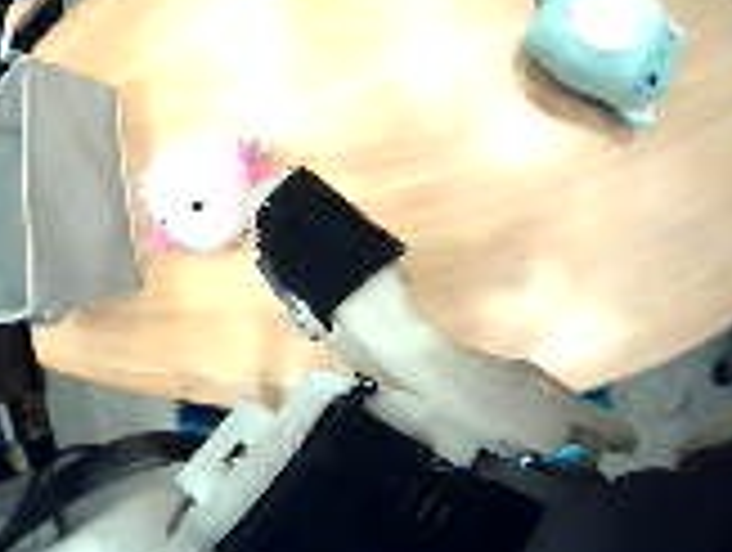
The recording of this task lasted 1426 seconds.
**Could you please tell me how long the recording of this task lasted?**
1426 seconds

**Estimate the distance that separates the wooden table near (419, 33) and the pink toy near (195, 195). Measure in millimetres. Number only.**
263

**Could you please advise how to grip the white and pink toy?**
Gently, around its body

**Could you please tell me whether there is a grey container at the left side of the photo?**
Yes, there is a grey container on the left.

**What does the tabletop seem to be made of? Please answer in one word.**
Wood

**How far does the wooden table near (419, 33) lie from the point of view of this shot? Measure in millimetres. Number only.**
278

